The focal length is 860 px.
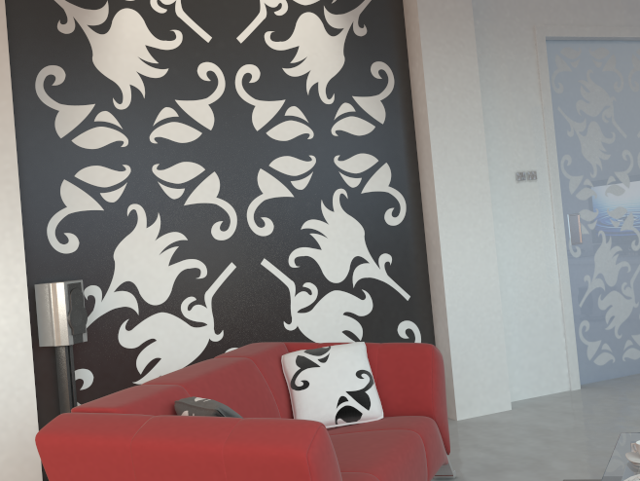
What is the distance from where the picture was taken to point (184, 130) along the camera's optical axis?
5.06m

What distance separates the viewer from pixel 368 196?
5.44 metres

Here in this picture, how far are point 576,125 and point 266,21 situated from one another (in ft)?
7.85

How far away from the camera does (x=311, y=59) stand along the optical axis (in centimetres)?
534

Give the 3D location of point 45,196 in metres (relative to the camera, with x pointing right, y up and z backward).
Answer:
(-1.49, 0.24, -4.81)

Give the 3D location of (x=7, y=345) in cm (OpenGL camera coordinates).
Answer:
(-158, -53, -454)

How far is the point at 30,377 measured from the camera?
4578 mm

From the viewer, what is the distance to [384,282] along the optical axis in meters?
5.46

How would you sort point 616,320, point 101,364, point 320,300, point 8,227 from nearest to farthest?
point 8,227 → point 101,364 → point 320,300 → point 616,320

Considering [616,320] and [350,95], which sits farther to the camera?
[616,320]

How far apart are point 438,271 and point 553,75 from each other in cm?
177

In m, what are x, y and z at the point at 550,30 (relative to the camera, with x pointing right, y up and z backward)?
(1.62, 1.47, -5.91)

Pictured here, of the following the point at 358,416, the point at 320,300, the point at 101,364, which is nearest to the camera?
the point at 358,416

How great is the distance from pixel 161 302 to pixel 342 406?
1.59m

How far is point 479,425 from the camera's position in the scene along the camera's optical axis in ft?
17.1

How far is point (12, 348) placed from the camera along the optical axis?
14.9 ft

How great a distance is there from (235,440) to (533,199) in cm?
380

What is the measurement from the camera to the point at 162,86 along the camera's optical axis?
16.5 ft

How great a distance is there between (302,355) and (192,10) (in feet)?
7.53

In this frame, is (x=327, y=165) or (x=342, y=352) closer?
(x=342, y=352)

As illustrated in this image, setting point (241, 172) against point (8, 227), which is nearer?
point (8, 227)

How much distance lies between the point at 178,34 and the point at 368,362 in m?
2.32

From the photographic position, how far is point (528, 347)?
581cm
